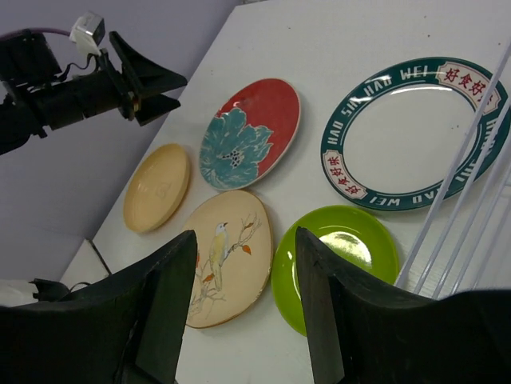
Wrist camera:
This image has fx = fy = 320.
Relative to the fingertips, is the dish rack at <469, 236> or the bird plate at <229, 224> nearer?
The dish rack
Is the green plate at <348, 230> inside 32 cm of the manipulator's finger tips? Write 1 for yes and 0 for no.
1
